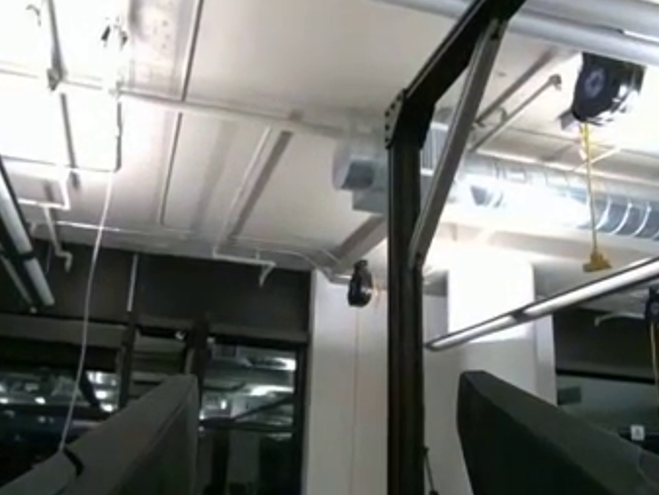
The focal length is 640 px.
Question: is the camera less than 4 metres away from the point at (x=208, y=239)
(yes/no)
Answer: No

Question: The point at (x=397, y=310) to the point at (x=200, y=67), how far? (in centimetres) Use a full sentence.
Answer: Taking depth into account, the point at (x=397, y=310) and the point at (x=200, y=67) are 250.3 centimetres apart.

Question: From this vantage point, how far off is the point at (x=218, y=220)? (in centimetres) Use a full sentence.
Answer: In camera coordinates, the point at (x=218, y=220) has a depth of 466.0 centimetres.

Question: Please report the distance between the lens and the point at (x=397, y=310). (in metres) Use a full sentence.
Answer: The distance from the camera to the point at (x=397, y=310) is 0.820 metres.

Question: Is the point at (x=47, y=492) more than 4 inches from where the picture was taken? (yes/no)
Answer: No

